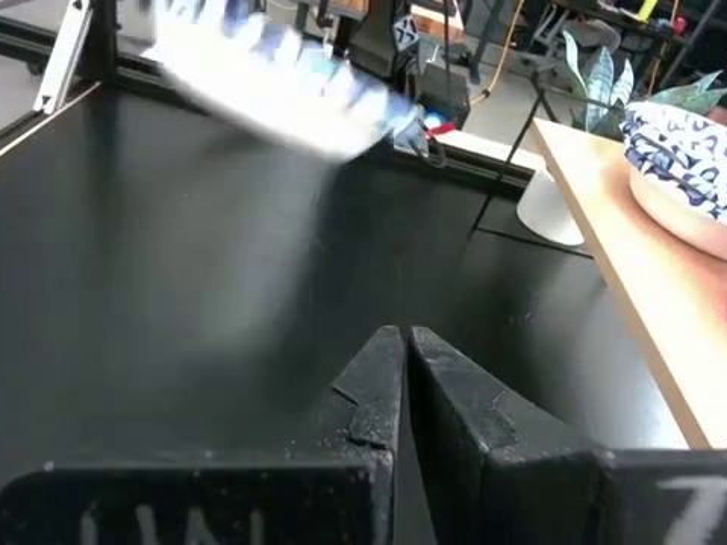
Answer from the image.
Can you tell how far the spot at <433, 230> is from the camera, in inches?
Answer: 23.1
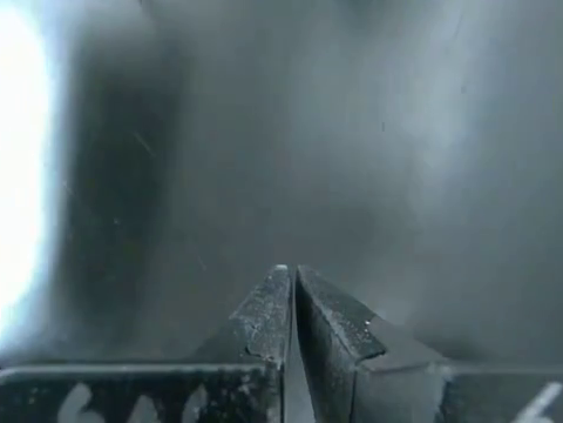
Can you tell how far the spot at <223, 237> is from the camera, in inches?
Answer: 12.9
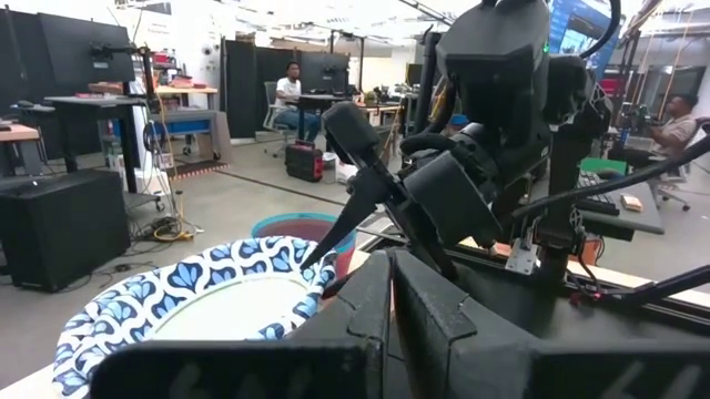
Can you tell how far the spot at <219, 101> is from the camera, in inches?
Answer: 219.6
